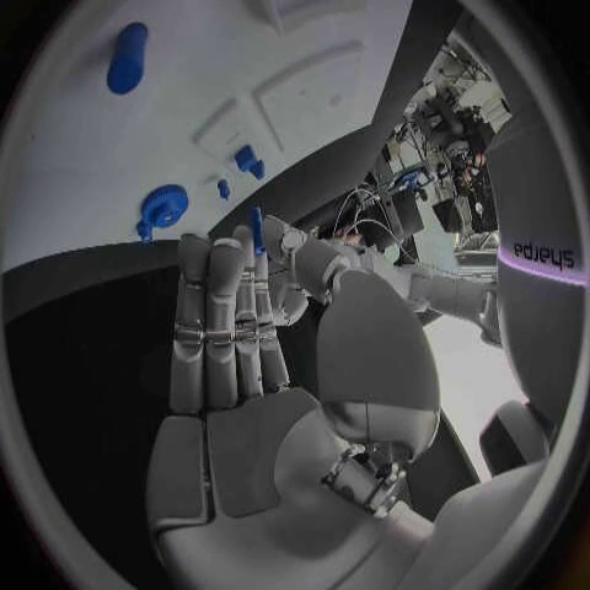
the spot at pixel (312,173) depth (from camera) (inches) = 12.9
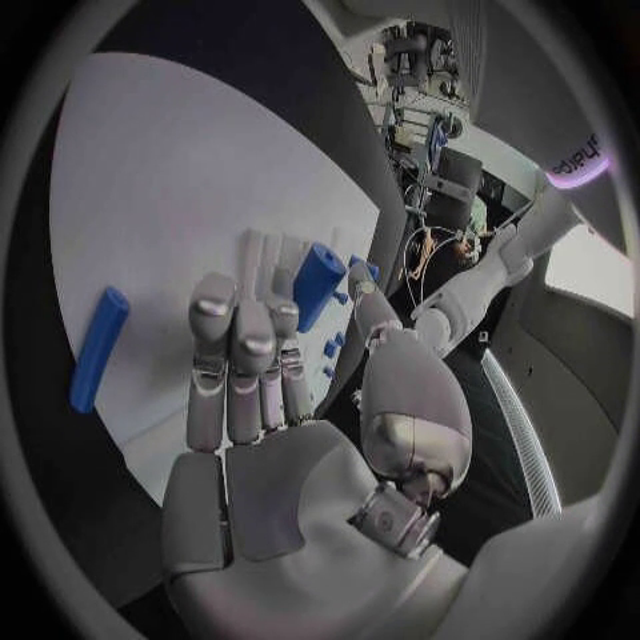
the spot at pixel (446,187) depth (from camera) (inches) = 33.7
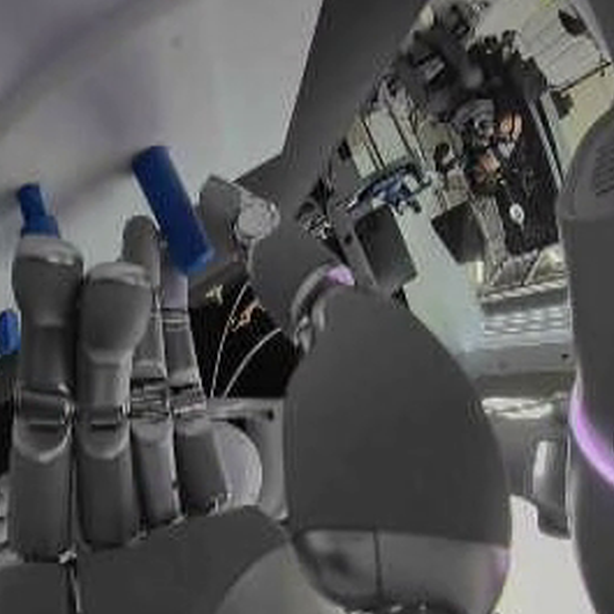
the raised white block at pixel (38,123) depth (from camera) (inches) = 2.3
